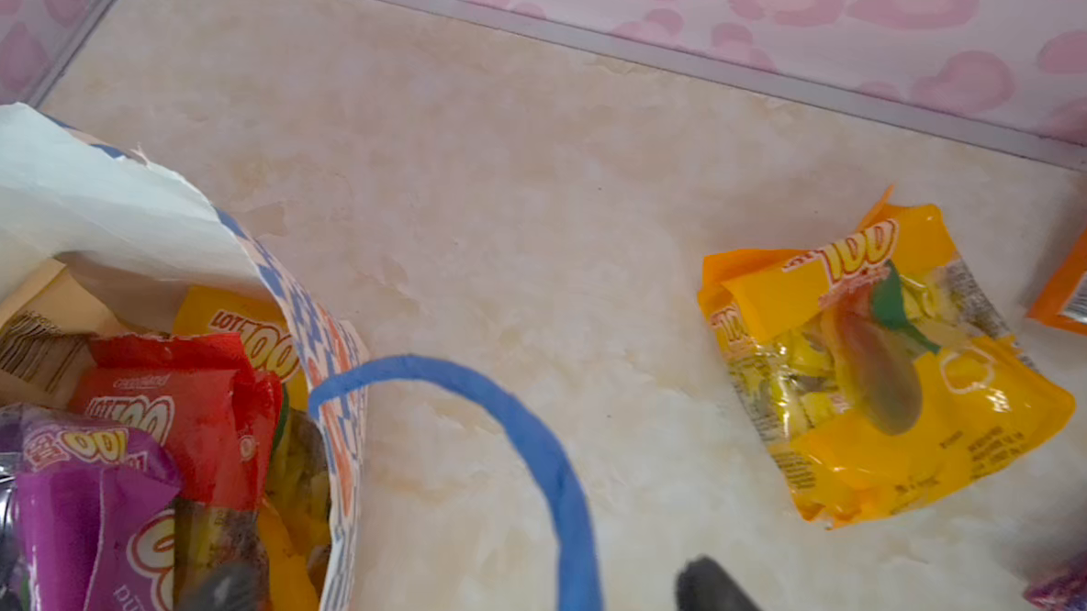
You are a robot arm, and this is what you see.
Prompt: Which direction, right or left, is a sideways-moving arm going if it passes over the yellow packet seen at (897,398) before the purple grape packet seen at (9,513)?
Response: left

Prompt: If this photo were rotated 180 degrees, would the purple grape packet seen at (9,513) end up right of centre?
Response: yes

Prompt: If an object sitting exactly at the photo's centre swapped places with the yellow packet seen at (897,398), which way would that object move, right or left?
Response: right

